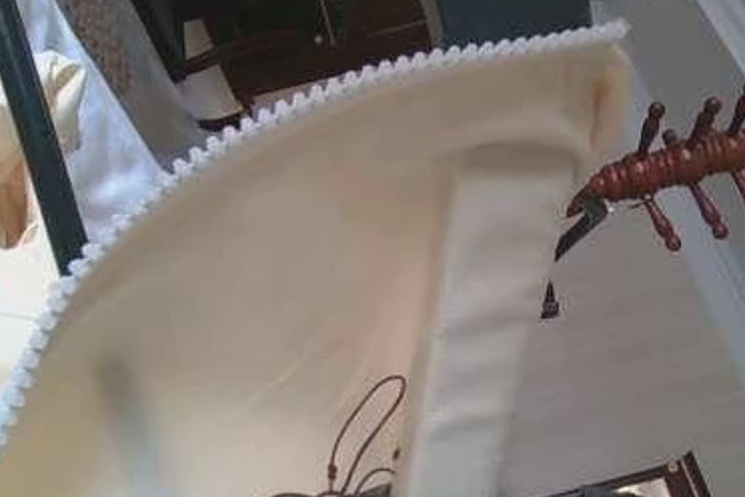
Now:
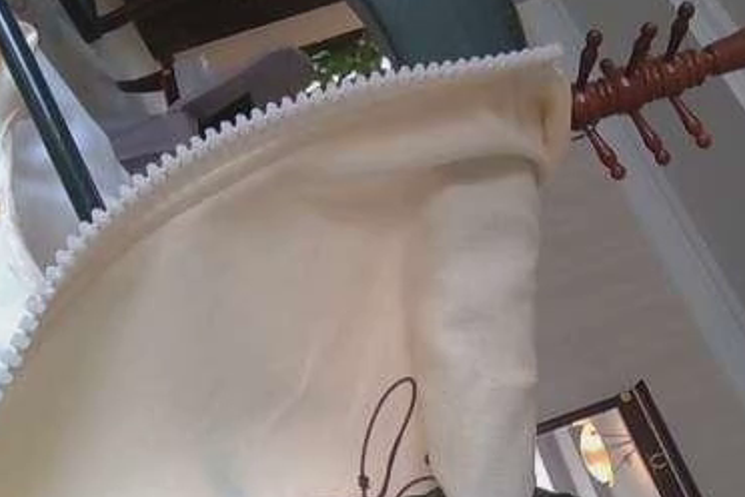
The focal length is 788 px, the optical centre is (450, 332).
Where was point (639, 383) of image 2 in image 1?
[688, 454]
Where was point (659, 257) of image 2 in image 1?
[717, 327]
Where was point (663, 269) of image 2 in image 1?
[721, 340]
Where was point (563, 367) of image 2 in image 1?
[611, 431]
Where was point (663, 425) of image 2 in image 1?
out of view
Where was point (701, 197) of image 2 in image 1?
out of view
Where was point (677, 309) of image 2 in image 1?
[733, 382]
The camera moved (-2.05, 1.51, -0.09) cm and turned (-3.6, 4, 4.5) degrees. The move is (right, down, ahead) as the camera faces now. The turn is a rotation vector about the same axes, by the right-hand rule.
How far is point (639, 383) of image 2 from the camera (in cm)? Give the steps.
In image 1: (688, 454)
Lens distortion: small
Without the rotation = (688, 454) rotated by (3.6, -4, -4.5) degrees = (634, 386)
Shift in x = 634 - 639 = -5 px, too small to triangulate
Depth ≈ 363.6 cm
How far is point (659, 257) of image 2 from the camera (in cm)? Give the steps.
In image 1: (717, 327)
Lens distortion: small
Without the rotation = (717, 327) rotated by (3.6, -4, -4.5) degrees = (655, 260)
Shift in x = 655 - 659 = -4 px, too small to triangulate
Depth ≈ 399.5 cm
